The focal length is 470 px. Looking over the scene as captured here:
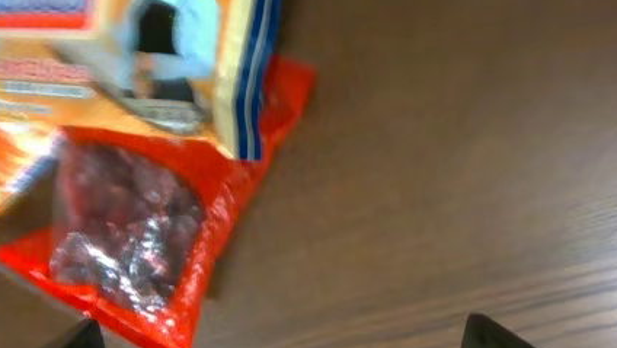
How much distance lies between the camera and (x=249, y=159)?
0.733ft

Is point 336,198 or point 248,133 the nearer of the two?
point 248,133

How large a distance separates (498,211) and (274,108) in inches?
4.90

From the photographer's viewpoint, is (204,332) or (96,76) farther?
(204,332)

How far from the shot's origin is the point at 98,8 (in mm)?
196

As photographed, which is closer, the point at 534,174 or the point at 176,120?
the point at 176,120

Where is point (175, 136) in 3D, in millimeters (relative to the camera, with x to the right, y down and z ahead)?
(-60, -17, 210)

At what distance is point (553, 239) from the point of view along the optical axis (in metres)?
0.242

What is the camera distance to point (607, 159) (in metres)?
0.236

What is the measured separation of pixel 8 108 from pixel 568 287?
0.285 metres

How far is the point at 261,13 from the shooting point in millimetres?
216

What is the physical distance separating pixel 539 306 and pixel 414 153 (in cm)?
10.2

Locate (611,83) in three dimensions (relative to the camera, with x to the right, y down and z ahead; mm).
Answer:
(145, -43, 231)

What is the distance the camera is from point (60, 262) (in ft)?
0.744

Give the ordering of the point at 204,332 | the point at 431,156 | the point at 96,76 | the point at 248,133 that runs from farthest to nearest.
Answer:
the point at 204,332 > the point at 431,156 > the point at 248,133 > the point at 96,76

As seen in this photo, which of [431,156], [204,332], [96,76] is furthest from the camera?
[204,332]

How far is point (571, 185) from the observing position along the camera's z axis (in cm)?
23.8

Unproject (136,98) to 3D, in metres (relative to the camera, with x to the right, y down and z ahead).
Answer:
(-0.075, -0.033, 0.201)

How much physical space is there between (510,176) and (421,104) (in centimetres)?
5.7

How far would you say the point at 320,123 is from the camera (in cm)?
24.4

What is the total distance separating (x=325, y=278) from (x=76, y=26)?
0.560ft

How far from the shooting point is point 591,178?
237mm

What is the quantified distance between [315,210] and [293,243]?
0.071ft
